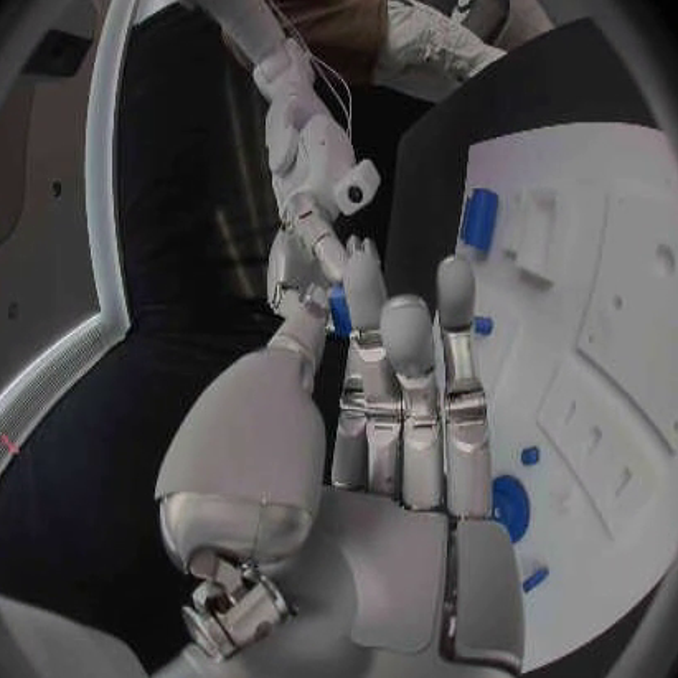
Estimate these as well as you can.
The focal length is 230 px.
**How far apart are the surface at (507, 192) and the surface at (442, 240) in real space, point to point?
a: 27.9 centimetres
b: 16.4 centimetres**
b

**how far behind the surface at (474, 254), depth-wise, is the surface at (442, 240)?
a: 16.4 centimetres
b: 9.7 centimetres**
b

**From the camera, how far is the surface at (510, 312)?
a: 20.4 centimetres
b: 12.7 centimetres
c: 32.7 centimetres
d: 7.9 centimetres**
a

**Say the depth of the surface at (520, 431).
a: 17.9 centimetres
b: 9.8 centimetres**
a

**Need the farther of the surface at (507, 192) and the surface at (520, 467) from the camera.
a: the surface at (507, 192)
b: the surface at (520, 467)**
a

